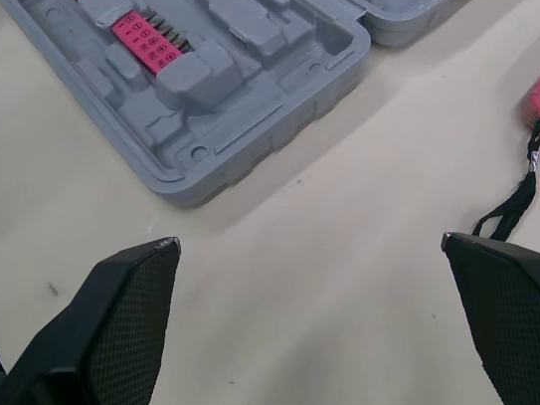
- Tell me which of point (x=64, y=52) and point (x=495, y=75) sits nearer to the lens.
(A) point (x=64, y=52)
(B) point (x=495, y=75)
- (B) point (x=495, y=75)
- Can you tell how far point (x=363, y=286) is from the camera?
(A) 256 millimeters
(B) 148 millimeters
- (B) 148 millimeters
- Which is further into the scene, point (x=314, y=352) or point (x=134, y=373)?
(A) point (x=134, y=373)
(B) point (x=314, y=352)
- (B) point (x=314, y=352)
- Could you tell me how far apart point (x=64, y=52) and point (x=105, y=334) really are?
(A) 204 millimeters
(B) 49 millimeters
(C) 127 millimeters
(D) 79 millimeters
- (A) 204 millimeters
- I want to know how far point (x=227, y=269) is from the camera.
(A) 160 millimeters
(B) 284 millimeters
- (A) 160 millimeters
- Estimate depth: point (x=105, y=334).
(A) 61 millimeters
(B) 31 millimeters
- (A) 61 millimeters
